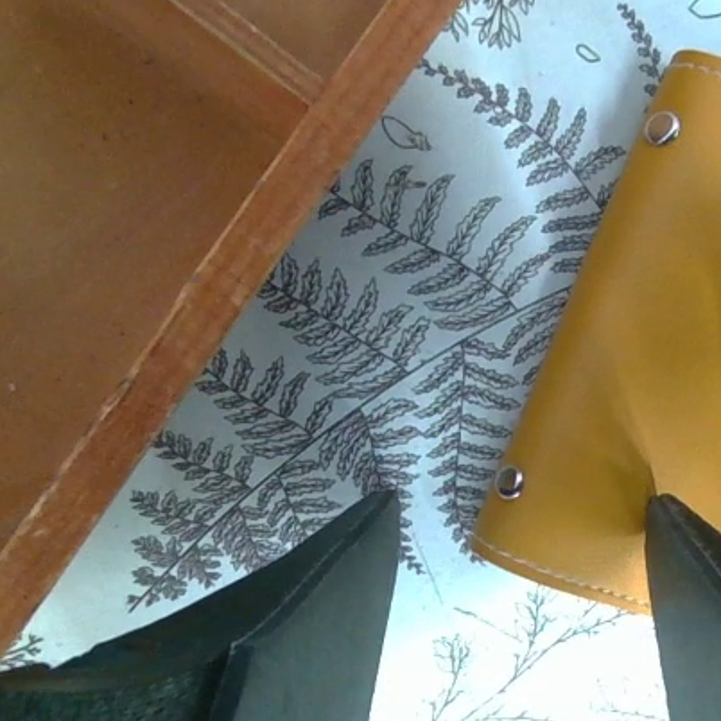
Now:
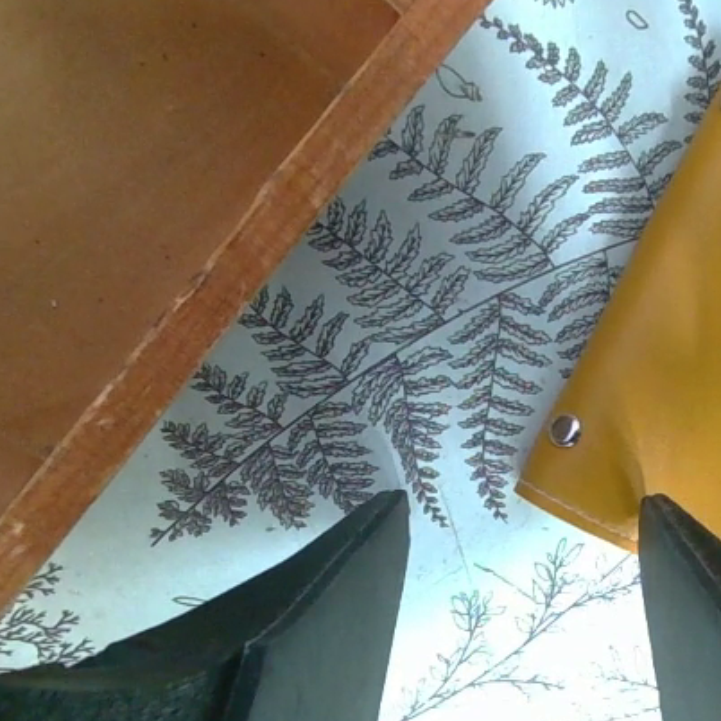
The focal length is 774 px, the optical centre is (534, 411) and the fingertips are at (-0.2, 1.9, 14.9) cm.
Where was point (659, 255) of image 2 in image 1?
[602, 284]
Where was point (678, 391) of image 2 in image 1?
[651, 419]
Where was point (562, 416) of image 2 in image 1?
[508, 469]
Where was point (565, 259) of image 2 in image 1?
[528, 300]
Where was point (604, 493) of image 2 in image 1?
[562, 538]
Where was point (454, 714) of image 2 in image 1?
out of view
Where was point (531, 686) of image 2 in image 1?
out of view
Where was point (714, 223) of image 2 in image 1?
[659, 248]
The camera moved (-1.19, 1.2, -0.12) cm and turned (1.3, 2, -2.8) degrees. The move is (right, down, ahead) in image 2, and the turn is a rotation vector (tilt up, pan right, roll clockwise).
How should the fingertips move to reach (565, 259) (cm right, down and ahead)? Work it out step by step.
Match in image 1: (528, 300)
Lens distortion: small
Without the rotation = (528, 300) rotated by (-1.3, -2, 2.8) degrees = (506, 317)
Parallax in x = 506 - 565 = -59 px
Pixels from centre = 506 - 534 = -28 px
Depth = (focal length * move right - pixels from centre * move ahead) / parallax = (774 * (-1.19) - (-28) * (-0.12)) / (-59) = (-921.06 - 3.36) / (-59) = -924.42 / (-59) = 15.7 cm
Right of the camera = (x - centre x) * depth / focal length = (565 - 534) * 15.7 / 774 = 0.6 cm
Down from the camera = (y - centre y) * depth / focal length = (259 - 411) * 15.7 / 774 = -3.1 cm
Offset = (right, down, depth) - fingertips = (0.6, -3.1, 15.7) - (-0.2, 1.9, 14.9) = (0.8, -5.0, 0.8) cm
Between the fingers? no
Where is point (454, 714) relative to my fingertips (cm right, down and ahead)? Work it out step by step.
Match in image 1: out of view, so can't triangulate
Depth ~ 16.4 cm
Right of the camera = (x - centre x) * depth / focal length = (454 - 534) * 16.4 / 774 = -1.7 cm
Down from the camera = (y - centre y) * depth / focal length = (714 - 411) * 16.4 / 774 = 6.4 cm
Offset = (right, down, depth) - fingertips = (-1.7, 6.4, 16.4) - (-0.2, 1.9, 14.9) = (-1.5, 4.5, 1.5) cm
Between the fingers? no
